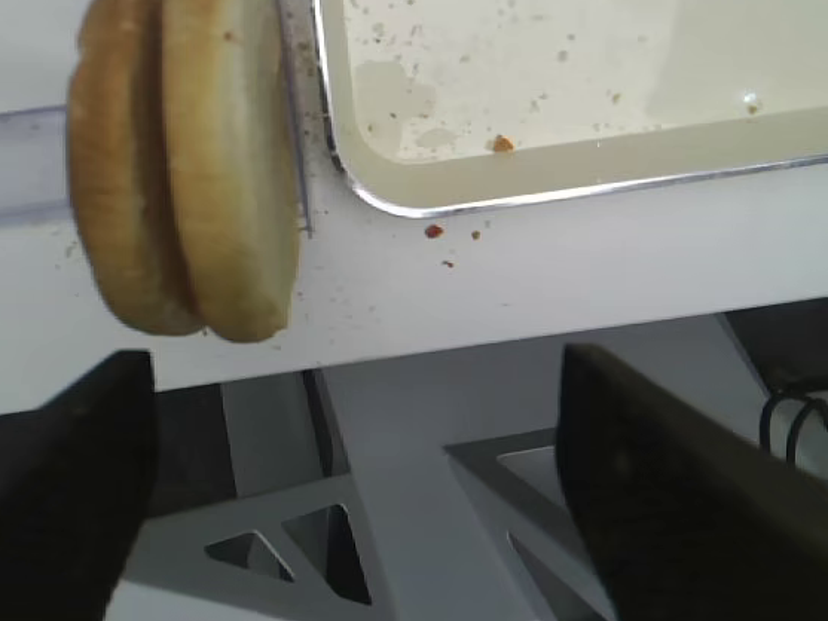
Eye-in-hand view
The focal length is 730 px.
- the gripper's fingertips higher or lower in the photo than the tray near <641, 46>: lower
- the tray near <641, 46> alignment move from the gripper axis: right: 9.0 centimetres; up: 4.0 centimetres
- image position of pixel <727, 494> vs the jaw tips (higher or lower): lower
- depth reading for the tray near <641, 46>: 23.0 centimetres
